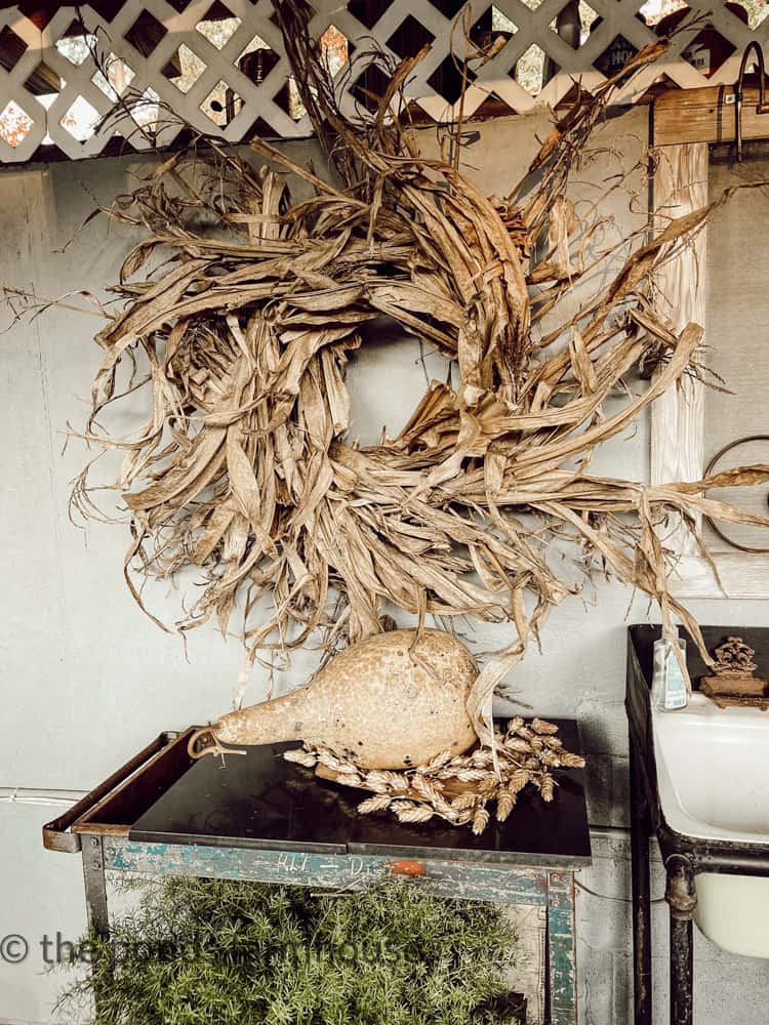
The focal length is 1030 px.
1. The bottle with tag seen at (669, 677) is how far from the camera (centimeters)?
198.4 cm
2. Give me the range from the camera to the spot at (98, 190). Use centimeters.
240.2 cm
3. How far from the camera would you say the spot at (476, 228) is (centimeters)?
195.4 cm
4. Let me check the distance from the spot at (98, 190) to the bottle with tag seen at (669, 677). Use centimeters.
166.8 cm
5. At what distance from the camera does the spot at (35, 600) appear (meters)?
2.535 m
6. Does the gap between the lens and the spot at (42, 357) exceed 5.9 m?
No
